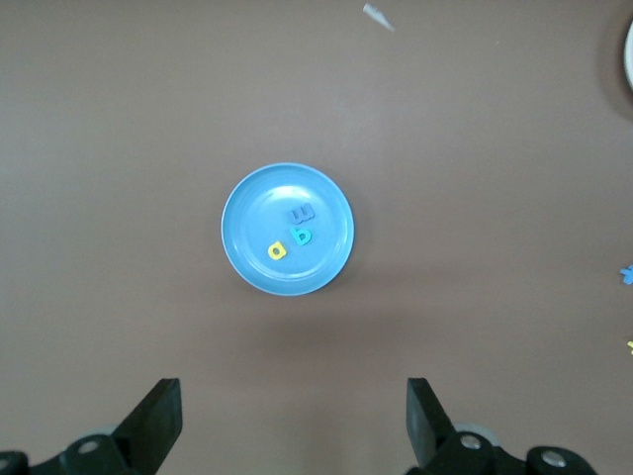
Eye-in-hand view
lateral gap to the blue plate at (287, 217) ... Left: 39 millimeters
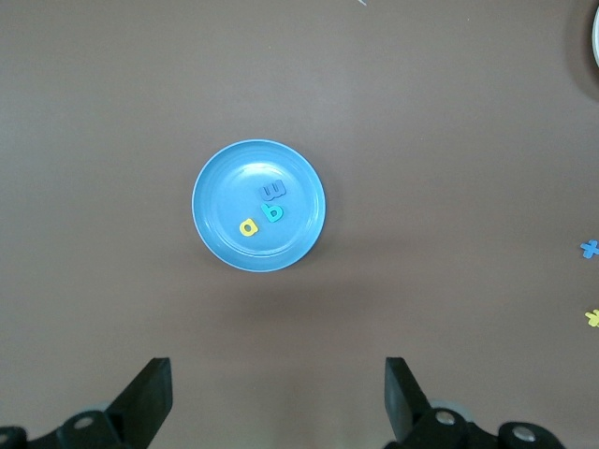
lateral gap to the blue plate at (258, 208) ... Left: 57 millimeters
